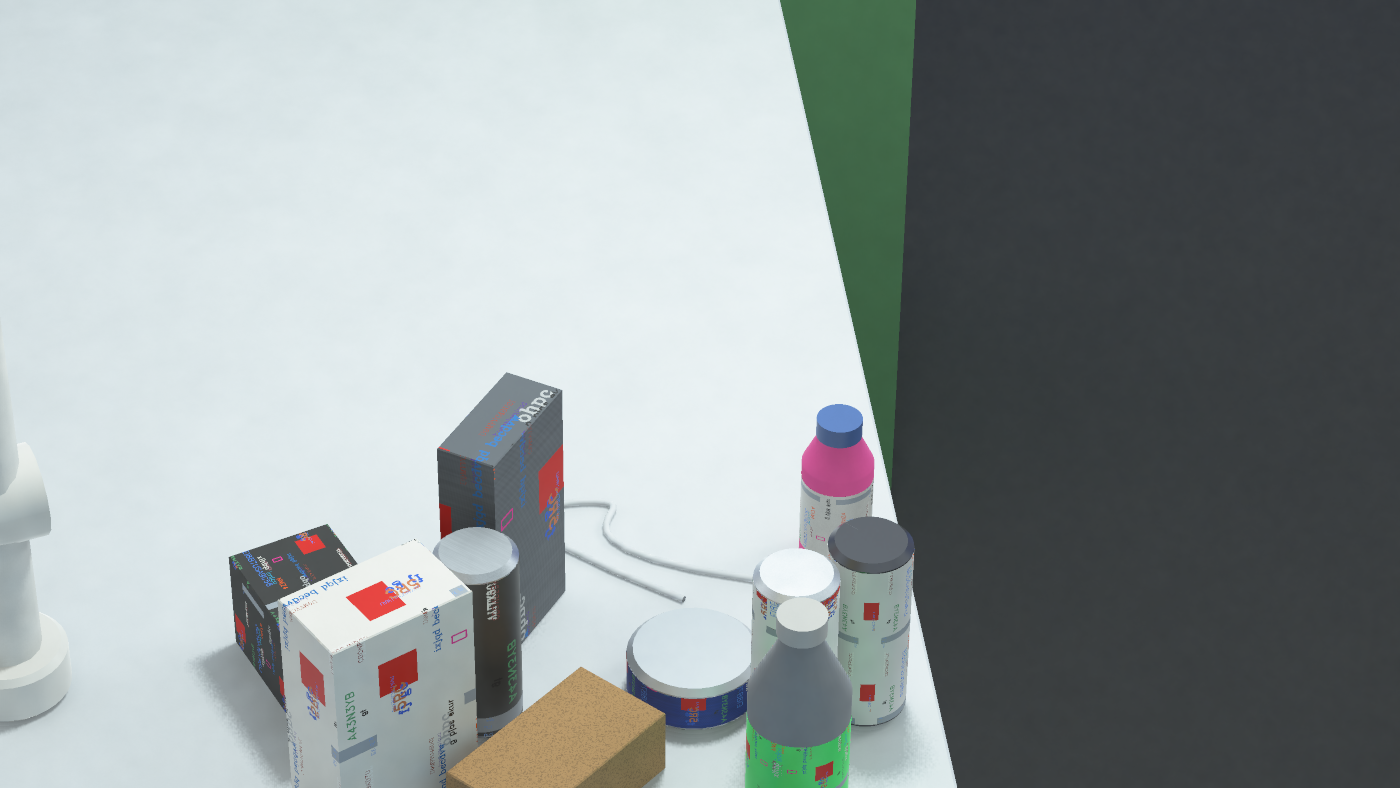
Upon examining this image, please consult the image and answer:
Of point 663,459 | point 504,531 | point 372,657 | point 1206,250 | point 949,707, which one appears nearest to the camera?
point 372,657

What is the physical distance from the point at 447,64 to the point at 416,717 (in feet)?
2.798

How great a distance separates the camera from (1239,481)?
391.4 cm

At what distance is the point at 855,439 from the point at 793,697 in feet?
0.974

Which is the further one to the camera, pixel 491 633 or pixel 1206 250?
pixel 1206 250

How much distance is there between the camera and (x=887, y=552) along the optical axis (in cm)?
231.5

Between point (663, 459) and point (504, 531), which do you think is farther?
point (663, 459)

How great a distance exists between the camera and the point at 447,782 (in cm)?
228.8

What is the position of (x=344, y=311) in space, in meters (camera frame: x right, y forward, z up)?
(-0.256, 2.731, 0.059)

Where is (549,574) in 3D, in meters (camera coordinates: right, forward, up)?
(-0.097, 2.455, -0.117)

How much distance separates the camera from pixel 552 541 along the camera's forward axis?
2.444 meters

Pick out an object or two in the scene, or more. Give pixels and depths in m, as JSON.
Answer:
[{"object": "bottle", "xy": [799, 706], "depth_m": 2.195}]

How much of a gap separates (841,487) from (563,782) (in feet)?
0.994

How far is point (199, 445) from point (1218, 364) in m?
1.720

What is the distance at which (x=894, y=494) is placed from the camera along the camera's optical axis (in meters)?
3.892

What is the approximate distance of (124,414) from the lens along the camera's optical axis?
2.634m

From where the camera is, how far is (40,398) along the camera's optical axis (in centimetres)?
264.7

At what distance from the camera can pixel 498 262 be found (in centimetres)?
278.1
